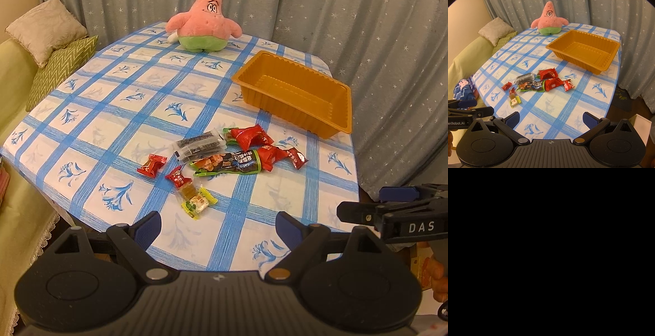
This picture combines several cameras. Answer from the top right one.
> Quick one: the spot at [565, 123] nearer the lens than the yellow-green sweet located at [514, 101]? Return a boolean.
true
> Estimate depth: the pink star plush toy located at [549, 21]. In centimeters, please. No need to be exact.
The camera is 50 centimeters from the pink star plush toy located at [549, 21].
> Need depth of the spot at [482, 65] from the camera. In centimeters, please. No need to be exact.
The camera is 114 centimeters from the spot at [482, 65].
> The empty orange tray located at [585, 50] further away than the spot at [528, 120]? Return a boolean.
true
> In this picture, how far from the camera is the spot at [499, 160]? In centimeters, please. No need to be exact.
The camera is 3 centimeters from the spot at [499, 160].
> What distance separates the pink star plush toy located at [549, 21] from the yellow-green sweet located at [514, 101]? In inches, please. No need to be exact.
Straight line: 20 inches.
